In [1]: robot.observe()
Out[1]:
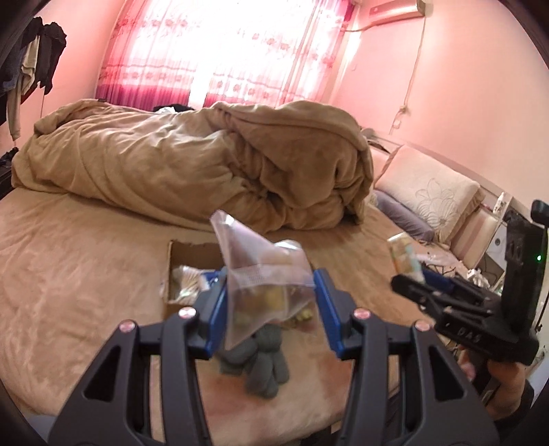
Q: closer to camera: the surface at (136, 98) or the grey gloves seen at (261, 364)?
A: grey gloves seen at (261, 364)
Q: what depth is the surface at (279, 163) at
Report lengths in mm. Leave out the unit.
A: 464
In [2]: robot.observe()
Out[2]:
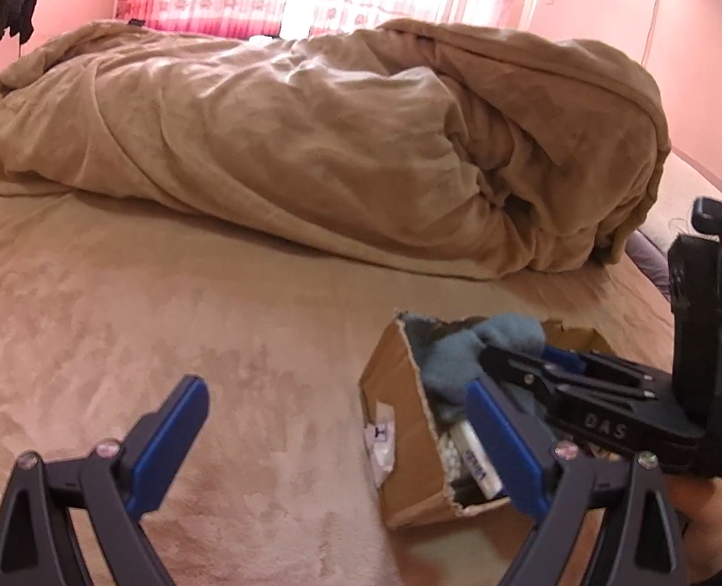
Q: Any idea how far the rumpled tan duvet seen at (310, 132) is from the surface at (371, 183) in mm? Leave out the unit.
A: 80
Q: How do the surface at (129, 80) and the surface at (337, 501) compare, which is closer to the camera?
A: surface at (337, 501)
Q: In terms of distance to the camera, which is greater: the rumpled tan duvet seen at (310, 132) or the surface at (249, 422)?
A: rumpled tan duvet seen at (310, 132)
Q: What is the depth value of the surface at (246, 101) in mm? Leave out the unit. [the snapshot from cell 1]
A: 2397
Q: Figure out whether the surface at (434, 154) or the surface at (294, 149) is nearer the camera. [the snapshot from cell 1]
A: surface at (294, 149)
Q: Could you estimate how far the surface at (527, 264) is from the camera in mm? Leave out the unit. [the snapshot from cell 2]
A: 479
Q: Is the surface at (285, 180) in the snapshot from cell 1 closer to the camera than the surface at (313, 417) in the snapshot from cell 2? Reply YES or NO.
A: NO
